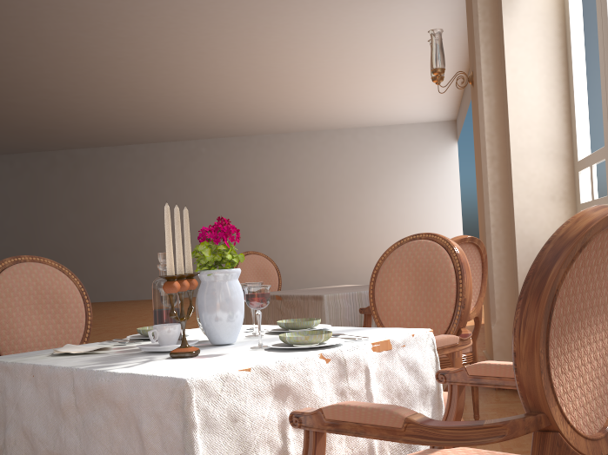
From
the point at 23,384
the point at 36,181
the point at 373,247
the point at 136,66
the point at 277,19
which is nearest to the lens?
the point at 23,384

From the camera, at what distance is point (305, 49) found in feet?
38.5

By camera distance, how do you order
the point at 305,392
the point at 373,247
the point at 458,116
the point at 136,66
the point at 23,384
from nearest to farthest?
the point at 305,392
the point at 23,384
the point at 136,66
the point at 458,116
the point at 373,247

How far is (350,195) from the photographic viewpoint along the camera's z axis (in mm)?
19215

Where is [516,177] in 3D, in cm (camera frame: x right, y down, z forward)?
(122, -29, 441)

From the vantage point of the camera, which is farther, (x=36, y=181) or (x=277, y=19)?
(x=36, y=181)

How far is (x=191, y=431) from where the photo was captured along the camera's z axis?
4.31ft

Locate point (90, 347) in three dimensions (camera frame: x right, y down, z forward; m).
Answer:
(-0.50, 0.28, 1.83)

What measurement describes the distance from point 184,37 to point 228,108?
5.20m

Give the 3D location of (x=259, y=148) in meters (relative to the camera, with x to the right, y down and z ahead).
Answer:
(-1.11, -1.98, 19.60)

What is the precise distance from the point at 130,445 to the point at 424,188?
17857 mm

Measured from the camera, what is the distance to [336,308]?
385cm

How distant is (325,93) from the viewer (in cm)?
1499

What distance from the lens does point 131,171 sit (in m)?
20.1

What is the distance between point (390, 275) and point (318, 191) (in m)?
16.8

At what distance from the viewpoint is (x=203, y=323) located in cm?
179

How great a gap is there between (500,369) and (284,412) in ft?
1.54

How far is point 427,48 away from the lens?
1202 centimetres

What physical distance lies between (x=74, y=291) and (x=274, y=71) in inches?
428

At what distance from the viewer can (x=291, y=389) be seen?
1496 millimetres

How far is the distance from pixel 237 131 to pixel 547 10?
1483 centimetres

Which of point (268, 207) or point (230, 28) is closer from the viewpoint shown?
point (230, 28)

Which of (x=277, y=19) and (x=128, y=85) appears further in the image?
(x=128, y=85)
